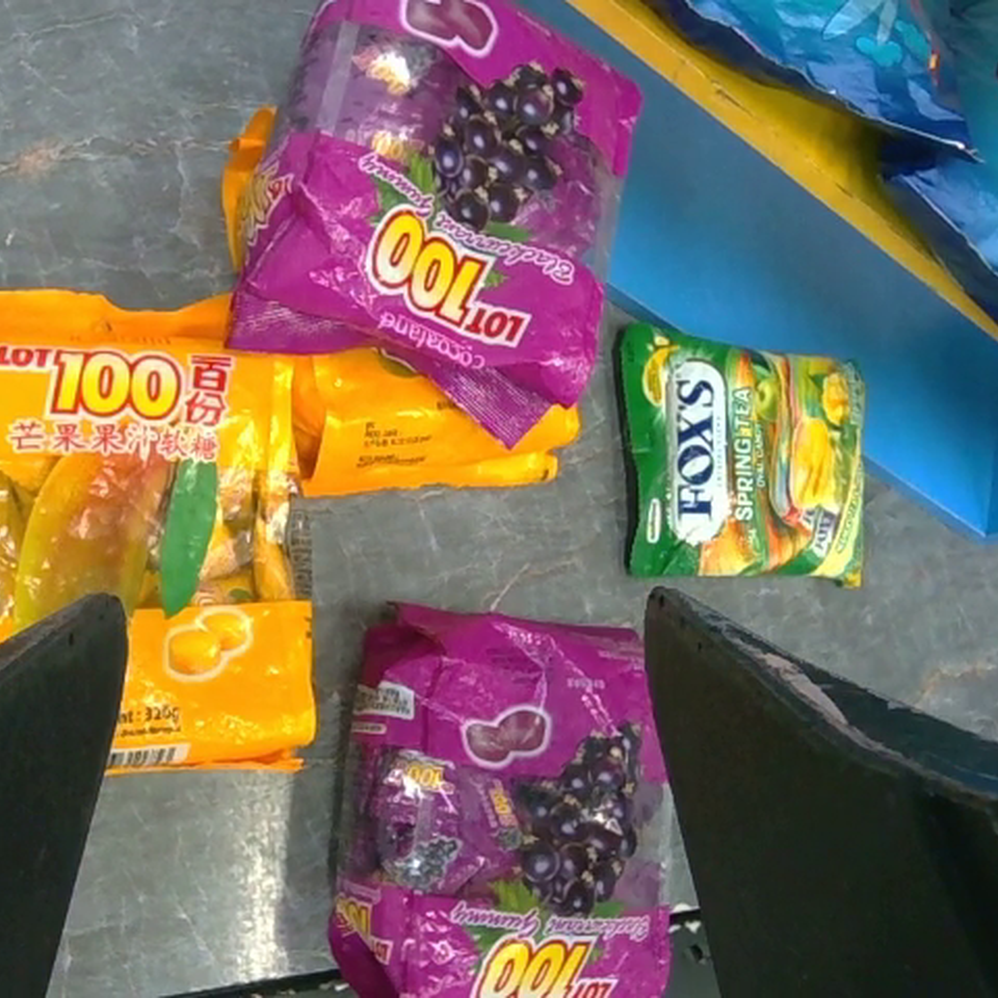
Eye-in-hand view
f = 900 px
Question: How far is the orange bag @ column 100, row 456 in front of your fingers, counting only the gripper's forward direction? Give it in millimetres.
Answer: 117 millimetres in the pointing direction.

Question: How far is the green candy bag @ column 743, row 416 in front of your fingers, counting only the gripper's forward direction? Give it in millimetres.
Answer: 262 millimetres in the pointing direction.

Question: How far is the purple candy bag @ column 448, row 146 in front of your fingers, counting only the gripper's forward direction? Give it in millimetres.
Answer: 217 millimetres in the pointing direction.

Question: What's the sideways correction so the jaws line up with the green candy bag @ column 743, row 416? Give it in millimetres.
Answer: Close to 193 millimetres right.

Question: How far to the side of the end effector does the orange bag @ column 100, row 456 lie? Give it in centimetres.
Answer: For the orange bag @ column 100, row 456: 9 centimetres left.

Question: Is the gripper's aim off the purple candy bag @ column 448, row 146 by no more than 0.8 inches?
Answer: No

